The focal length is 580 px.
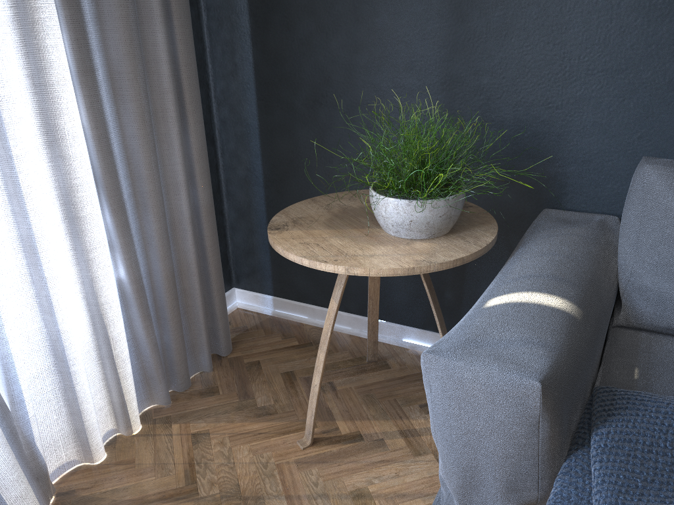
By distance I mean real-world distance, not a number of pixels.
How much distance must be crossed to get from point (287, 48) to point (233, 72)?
24 centimetres

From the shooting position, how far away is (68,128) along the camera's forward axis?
1353mm

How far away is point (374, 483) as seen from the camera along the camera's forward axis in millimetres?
1504

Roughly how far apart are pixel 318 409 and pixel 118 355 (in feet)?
1.99

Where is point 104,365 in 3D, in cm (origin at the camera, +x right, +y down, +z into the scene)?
(-64, 29, 161)

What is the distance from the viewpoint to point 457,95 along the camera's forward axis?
1691mm

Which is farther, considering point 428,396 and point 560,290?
point 560,290

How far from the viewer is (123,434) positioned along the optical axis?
1.70 meters

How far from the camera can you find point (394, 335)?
2106 millimetres

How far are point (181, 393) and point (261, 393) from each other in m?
0.26

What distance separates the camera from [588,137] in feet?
5.15

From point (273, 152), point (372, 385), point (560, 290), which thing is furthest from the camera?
point (273, 152)

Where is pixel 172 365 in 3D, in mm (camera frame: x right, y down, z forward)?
(-520, 328, 1848)

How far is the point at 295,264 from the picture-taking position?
86.9 inches

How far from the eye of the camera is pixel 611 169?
157cm

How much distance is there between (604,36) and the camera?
1466 mm

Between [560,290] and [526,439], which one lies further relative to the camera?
[560,290]

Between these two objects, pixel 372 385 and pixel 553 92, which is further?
pixel 372 385

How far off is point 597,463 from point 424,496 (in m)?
0.61

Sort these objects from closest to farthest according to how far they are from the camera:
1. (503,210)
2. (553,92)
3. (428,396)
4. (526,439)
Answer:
(526,439) → (428,396) → (553,92) → (503,210)

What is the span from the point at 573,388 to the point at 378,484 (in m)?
0.66

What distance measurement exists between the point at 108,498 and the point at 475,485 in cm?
97

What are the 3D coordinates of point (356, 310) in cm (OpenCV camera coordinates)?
(7, 18, 216)
